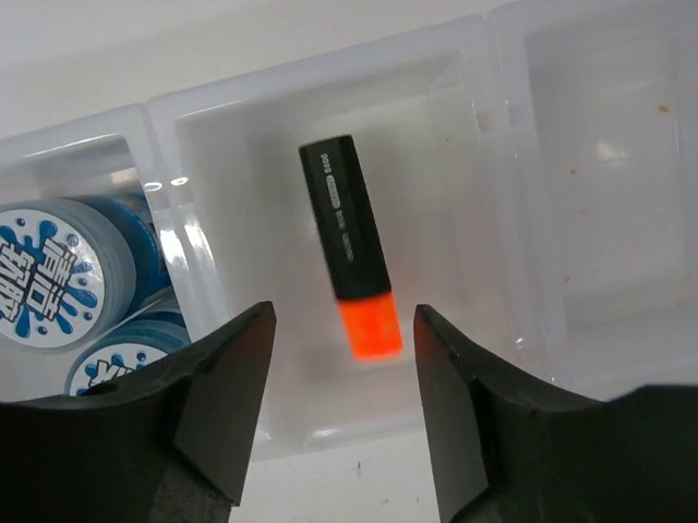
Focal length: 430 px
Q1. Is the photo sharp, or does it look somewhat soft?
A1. Somewhat soft

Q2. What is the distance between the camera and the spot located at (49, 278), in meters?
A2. 0.170 metres

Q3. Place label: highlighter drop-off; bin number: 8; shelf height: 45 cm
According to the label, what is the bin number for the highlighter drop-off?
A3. 8

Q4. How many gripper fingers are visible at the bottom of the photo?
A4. Two

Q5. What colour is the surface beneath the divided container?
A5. White

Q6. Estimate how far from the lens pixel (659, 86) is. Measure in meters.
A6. 0.213 metres

